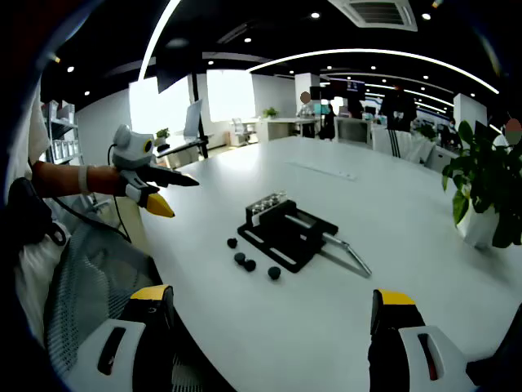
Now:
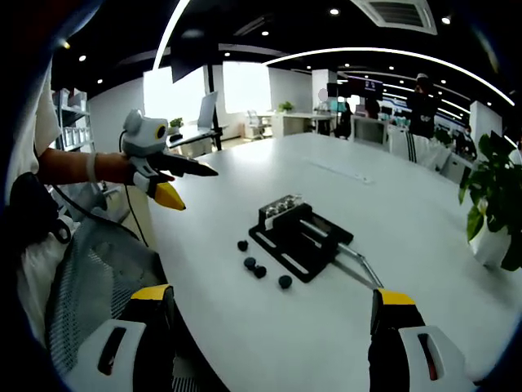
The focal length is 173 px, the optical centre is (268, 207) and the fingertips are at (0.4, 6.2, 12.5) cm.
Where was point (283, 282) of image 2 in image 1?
[272, 273]
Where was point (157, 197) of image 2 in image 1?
[148, 206]
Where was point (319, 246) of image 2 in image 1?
[304, 238]
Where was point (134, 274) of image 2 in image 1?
[130, 278]
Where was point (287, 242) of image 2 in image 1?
[274, 237]
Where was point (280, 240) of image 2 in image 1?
[268, 235]
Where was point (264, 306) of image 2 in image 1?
[255, 298]
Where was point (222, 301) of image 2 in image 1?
[215, 296]
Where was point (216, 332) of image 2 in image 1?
[210, 326]
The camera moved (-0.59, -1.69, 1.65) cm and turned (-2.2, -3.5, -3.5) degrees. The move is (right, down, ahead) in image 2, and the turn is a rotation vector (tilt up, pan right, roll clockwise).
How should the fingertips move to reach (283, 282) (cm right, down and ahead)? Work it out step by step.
In image 1: (272, 273)
Lens distortion: too large to triangulate
Depth by eye ≈ 22.3 cm
Right of the camera ≈ 2.1 cm
Down from the camera ≈ 10.3 cm
From the fingertips = (right, down, depth) − fingertips = (2.1, 10.3, 22.3) − (0.4, 6.2, 12.5) = (1.7, 4.1, 9.8) cm
Would closing now pinch that exact spot? no
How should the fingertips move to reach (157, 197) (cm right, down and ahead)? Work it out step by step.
In image 1: (148, 206)
Lens distortion: too large to triangulate
Depth by eye ≈ 19.8 cm
Right of the camera ≈ -15.0 cm
Down from the camera ≈ -1.3 cm
From the fingertips = (right, down, depth) − fingertips = (-15.0, -1.3, 19.8) − (0.4, 6.2, 12.5) = (-15.4, -7.5, 7.3) cm
Would closing now pinch that exact spot? no
